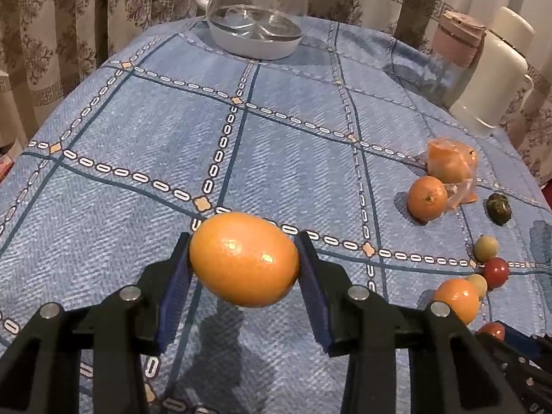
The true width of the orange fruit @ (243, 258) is 1.7 inches.
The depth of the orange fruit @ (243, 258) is 3.8 inches.
